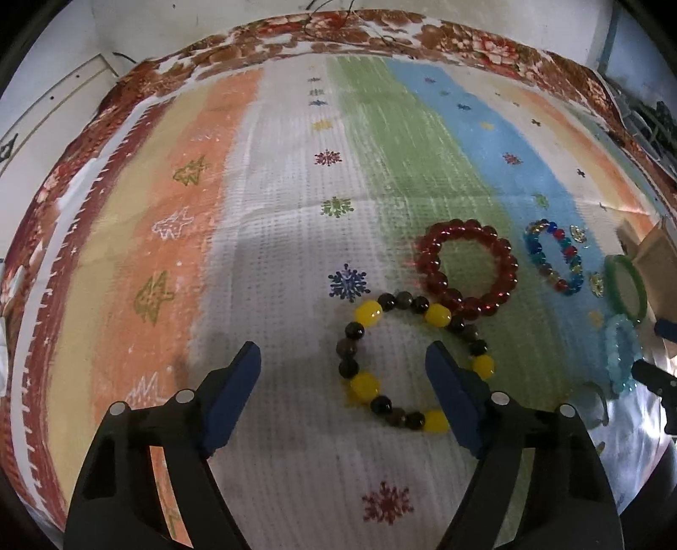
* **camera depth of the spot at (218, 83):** 33 cm.
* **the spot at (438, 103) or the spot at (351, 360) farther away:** The spot at (438, 103).
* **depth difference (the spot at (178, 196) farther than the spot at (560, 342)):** 6 cm.
